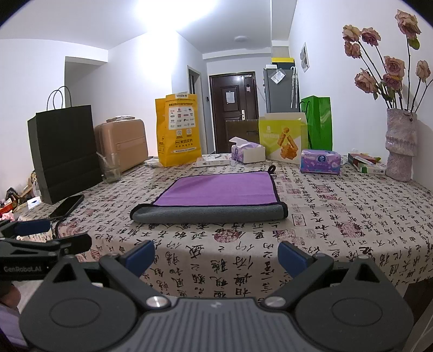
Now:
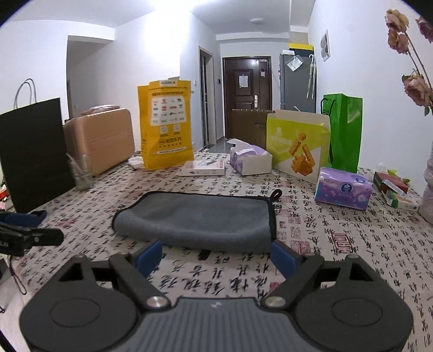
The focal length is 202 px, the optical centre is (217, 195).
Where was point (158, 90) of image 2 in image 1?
[174, 101]
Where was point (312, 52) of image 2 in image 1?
[293, 64]
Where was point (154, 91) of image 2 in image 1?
[171, 102]
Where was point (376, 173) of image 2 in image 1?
[349, 154]
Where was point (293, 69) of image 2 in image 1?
[276, 82]
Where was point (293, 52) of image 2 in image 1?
[275, 66]
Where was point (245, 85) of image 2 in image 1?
[232, 101]
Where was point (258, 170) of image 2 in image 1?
[255, 159]
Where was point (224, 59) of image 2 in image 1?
[211, 77]
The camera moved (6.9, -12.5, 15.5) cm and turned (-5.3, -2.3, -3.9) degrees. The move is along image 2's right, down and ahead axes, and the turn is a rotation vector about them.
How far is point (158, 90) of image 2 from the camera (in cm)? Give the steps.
Match in image 1: (174, 101)
Lens distortion: too large to triangulate
Depth ~ 55.3 cm
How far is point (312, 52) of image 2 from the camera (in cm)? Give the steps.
Match in image 1: (293, 64)
Lens distortion: too large to triangulate
Depth ~ 230.1 cm
